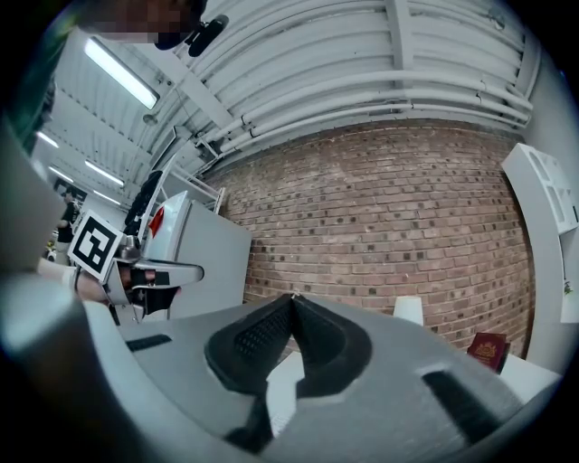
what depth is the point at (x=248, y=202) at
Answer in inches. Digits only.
49.1
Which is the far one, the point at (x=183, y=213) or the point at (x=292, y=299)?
point at (x=183, y=213)
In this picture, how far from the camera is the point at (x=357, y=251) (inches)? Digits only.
28.4
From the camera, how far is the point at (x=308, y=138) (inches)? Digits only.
48.4
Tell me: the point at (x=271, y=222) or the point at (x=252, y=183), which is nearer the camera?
point at (x=271, y=222)
